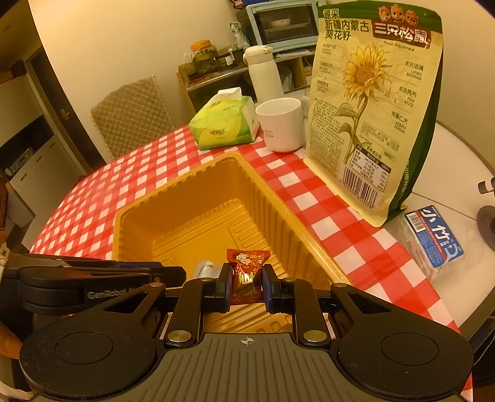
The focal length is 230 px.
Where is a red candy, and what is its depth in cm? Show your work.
Pixel: (247, 272)
Opposite edges: (248, 250), (248, 304)
Size in the image = 304 - 250 = 54 px
Physical size: about 3.3 cm
Depth = focal length * physical size / size in the image = 230 * 3.3 / 54 = 14.1 cm
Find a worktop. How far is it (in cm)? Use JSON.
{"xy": [309, 198], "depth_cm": 32.3}
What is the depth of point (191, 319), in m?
0.07
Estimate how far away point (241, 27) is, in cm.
97.9
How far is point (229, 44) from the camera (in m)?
1.12
